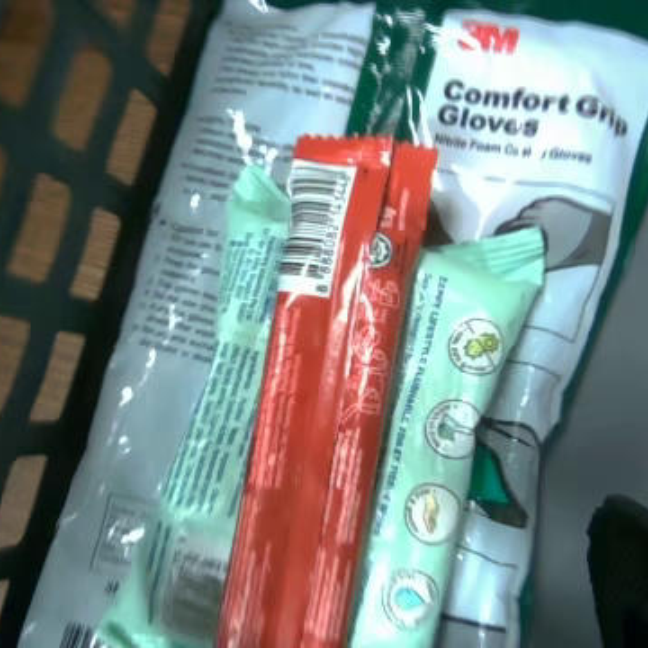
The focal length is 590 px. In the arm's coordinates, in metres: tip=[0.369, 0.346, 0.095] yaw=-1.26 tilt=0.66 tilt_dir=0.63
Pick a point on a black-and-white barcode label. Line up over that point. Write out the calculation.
Black-and-white barcode label: pixel (319, 186)
Spot straight below the gripper: (319, 507)
Gap right in the picture ≈ 0.000 m
Gap up in the picture ≈ 0.071 m
Picture right, in the arm's axes = (cos(yaw), sin(yaw)) = (cos(-1.26), sin(-1.26)) = (0.306, -0.952)
Picture up, in the arm's axes = (-sin(yaw), cos(yaw)) = (0.952, 0.306)
Move = gap right × picture right + gap up × picture up = 0.000 × (0.306, -0.952) + 0.071 × (0.952, 0.306) = (0.068, 0.022) m
New position = tip + move = (0.369, 0.346) + (0.068, 0.022) = (0.437, 0.368) m
Length of the move = √(0.068² + 0.022²) = 0.071 m
Lined up before the move (within 0.02 m)? 0.071 ≥ 0.02, so no
